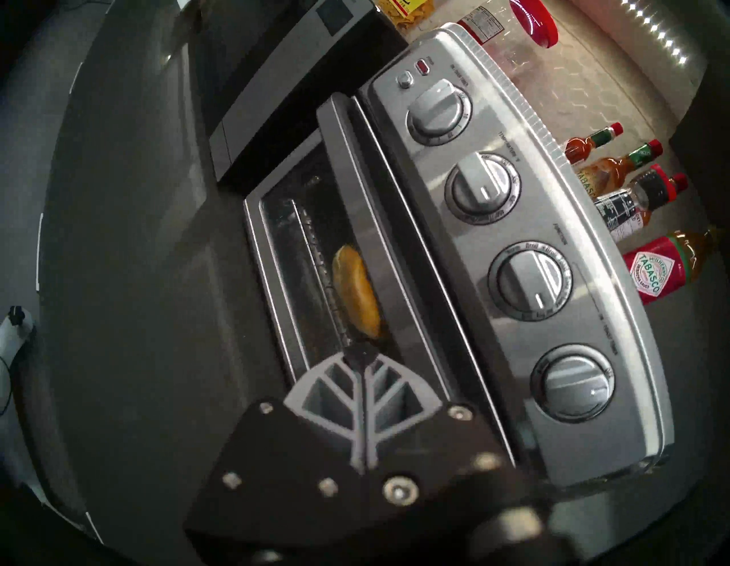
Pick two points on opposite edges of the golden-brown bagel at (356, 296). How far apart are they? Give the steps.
Physical size ≈ 10.1 cm
Edges: (340, 248), (370, 337)
Size in the image = √((370 − 340)² + (337 − 248)²) = 94 px
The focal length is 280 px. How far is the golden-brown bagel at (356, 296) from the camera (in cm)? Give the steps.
Depth = focal length × physical size ÷ size in the image = 280 × 10.1 ÷ 94 = 30.1 cm
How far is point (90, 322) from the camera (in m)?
0.206
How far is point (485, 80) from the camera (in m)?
0.185
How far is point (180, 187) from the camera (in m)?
0.336
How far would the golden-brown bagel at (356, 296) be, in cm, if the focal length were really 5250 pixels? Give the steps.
Depth = focal length × physical size ÷ size in the image = 5250 × 10.1 ÷ 94 = 564.1 cm
